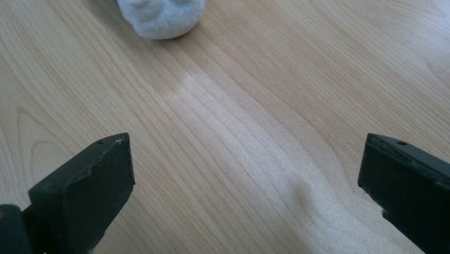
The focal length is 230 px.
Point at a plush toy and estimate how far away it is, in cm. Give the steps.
Position in the image: (161, 18)
Edge pixels: (126, 19), (198, 19)
Apparent span = 198 − 126 = 72 px
True span ≈ 4.6 cm
Distance from the camera = focal length × true span / apparent span = 230 × 4.6 / 72 = 14.7 cm
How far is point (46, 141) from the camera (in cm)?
14.3
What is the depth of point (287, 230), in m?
0.12
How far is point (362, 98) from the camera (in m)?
0.15
